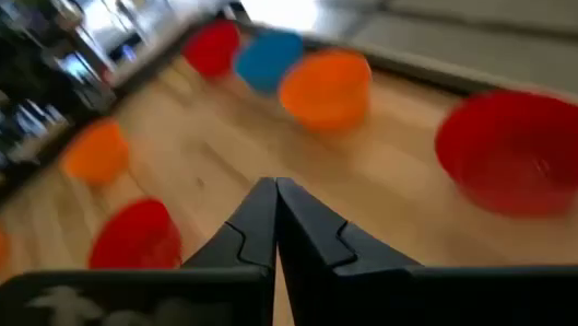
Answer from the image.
Which side edge, left or right, would the red bowl near 518,138 leave the frame through if it took the shortest horizontal path out? right
If you had to point to where the red bowl near 518,138 is, would you point right or left of centre? right
